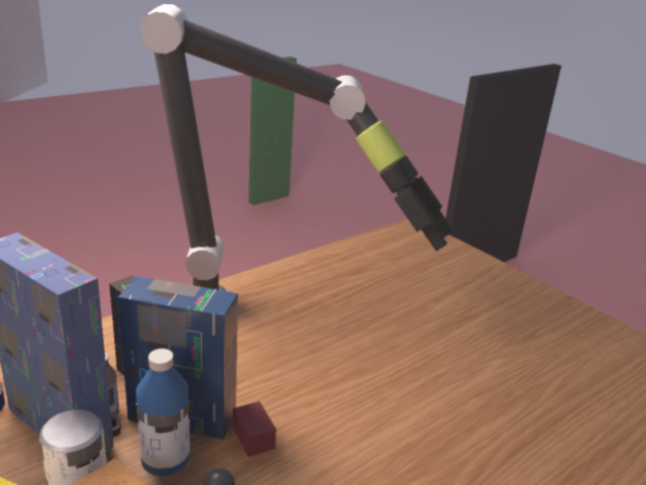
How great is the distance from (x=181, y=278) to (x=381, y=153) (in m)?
1.895

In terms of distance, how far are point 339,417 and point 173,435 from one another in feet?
0.900

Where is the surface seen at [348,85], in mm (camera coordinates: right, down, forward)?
(45, -275, 1165)

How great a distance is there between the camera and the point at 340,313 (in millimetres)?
1301

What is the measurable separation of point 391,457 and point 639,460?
380 mm

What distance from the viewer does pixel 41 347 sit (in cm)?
85.7

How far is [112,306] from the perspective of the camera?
104.1 centimetres

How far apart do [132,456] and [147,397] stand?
0.138 meters

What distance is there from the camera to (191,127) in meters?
1.104

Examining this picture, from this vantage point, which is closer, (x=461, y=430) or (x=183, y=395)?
(x=183, y=395)

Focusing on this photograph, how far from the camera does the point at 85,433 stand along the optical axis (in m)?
0.821

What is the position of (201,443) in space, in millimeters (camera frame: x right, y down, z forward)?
(-178, 293, 970)

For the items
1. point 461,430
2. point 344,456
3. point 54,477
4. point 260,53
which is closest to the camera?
point 54,477

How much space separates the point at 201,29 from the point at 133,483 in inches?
26.63

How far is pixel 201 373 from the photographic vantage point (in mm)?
930

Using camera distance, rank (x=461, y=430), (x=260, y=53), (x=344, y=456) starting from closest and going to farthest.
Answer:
(x=344, y=456)
(x=461, y=430)
(x=260, y=53)

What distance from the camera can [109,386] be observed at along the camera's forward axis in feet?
3.179

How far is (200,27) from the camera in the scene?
3.462 ft

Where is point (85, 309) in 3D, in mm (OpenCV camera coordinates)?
(-294, 83, 823)

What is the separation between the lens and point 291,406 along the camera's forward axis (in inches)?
41.48

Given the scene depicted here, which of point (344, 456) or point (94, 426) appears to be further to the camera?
point (344, 456)

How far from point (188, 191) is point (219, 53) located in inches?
9.44

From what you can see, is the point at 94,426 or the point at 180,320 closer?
the point at 94,426
